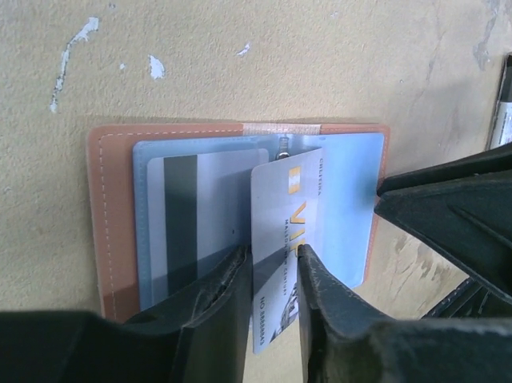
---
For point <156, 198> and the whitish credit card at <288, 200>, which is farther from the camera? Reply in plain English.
Of point <156, 198> and the whitish credit card at <288, 200>, the camera is farther from the whitish credit card at <288, 200>.
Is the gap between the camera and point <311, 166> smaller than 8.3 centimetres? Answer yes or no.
No.
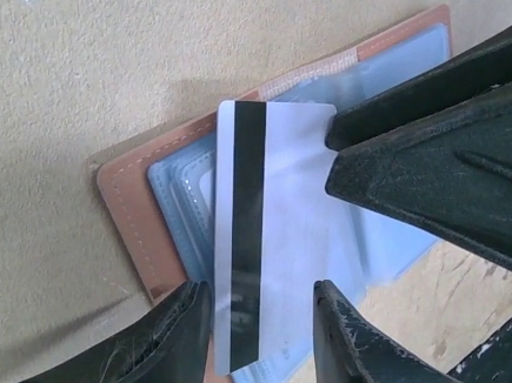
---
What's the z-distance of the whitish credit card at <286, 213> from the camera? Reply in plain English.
Relative to the camera, the whitish credit card at <286, 213> sits at a depth of 16.9 centimetres.
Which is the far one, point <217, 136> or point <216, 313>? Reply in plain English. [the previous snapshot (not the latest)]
Ranking point <217, 136> and point <216, 313> by depth, the farther comes out as point <217, 136>.
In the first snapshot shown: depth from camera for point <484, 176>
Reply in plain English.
The z-distance from the camera to point <484, 176> is 15.2 centimetres.
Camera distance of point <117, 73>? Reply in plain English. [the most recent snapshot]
The image puts point <117, 73> at a depth of 13.7 centimetres.
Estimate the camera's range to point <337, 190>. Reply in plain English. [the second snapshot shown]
Point <337, 190> appears at a camera distance of 14.1 centimetres.
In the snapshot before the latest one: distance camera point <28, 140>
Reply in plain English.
Point <28, 140> sits 10.5 centimetres from the camera.
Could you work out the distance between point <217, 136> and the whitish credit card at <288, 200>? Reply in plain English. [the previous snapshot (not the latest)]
Straight-line distance, point <217, 136> to the whitish credit card at <288, 200>: 4.0 centimetres.
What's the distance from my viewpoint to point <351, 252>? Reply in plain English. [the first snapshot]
The estimated depth of point <351, 252> from the camera is 20.1 centimetres.
